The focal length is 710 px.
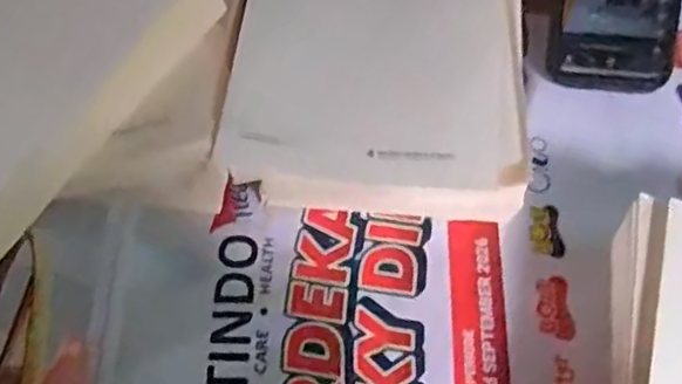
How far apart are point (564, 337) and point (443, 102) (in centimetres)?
15.6

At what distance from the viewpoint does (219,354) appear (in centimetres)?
41.5

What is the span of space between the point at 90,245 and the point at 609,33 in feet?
1.203

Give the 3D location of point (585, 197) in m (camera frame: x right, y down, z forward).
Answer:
(0.158, 0.004, 0.462)

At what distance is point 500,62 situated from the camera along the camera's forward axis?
43.1 centimetres

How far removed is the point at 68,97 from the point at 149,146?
0.067 metres

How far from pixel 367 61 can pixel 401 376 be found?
0.190 metres

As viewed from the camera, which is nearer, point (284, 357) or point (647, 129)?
point (284, 357)

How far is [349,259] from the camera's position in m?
0.441

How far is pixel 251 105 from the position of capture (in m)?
0.413

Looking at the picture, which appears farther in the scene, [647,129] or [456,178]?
[647,129]

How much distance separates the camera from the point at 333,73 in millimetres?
435

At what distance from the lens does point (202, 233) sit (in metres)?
0.451

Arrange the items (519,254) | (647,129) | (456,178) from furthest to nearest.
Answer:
(647,129) → (519,254) → (456,178)

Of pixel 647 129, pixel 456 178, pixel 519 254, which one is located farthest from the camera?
pixel 647 129

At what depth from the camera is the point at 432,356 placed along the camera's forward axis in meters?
0.410

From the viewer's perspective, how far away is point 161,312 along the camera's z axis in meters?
0.427

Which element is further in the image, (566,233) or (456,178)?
(566,233)

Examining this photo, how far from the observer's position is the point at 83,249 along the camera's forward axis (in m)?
0.443

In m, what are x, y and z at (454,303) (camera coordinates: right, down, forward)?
(0.068, 0.068, 0.425)

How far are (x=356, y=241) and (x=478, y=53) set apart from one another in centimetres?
13.6

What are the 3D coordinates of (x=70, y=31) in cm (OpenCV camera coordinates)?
(-16.1, -9.4, 43.6)

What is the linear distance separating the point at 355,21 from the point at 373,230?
0.426 feet
